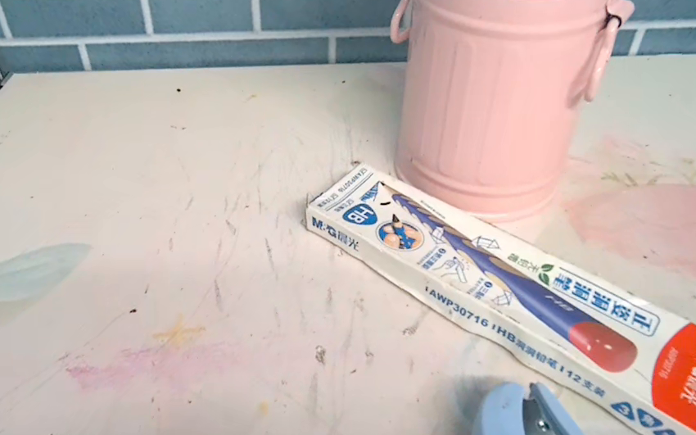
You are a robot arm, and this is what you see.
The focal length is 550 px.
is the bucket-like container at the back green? no, it's pink
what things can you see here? there's a box of hb pencils, a pink ribbed container with handles and part of a light blue object on a marked white surface, with blue tiles behind.
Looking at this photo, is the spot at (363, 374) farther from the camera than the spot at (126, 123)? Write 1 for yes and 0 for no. 0
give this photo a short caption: tabletop with stationery and container
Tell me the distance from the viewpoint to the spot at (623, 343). Maybe 0.238 meters.
